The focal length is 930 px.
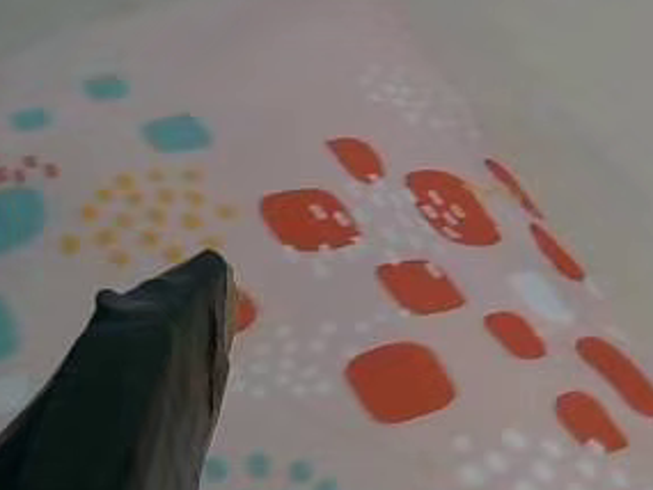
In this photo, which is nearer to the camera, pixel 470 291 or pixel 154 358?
pixel 154 358

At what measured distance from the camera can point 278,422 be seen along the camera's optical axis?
0.923 ft

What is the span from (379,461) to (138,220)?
5.02 inches

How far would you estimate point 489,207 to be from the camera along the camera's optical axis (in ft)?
1.235

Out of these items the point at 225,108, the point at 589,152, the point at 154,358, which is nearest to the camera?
the point at 154,358

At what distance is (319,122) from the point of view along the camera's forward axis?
1.277 feet

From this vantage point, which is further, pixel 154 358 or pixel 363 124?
pixel 363 124

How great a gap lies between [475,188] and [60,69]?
7.35 inches

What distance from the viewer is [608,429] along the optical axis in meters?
0.290

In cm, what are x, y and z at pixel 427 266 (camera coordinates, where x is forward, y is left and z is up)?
(33.2, -3.6, -0.7)

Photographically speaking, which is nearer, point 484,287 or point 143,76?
point 484,287

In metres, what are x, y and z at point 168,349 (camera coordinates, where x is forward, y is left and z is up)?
(0.085, 0.014, -0.009)

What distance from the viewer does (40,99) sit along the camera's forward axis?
1.290ft

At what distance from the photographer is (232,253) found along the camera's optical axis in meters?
0.328

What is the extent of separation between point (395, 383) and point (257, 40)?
8.42 inches

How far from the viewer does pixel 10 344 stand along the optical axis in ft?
1.018

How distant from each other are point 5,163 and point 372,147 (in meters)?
0.141

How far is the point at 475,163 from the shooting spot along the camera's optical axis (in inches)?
15.76

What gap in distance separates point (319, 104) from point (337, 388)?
153 millimetres

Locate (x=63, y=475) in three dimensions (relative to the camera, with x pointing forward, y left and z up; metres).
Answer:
(0.072, 0.019, -0.017)

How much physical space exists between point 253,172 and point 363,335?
3.52 inches

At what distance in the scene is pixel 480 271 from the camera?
337 mm

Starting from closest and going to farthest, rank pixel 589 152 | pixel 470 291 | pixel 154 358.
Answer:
1. pixel 154 358
2. pixel 470 291
3. pixel 589 152
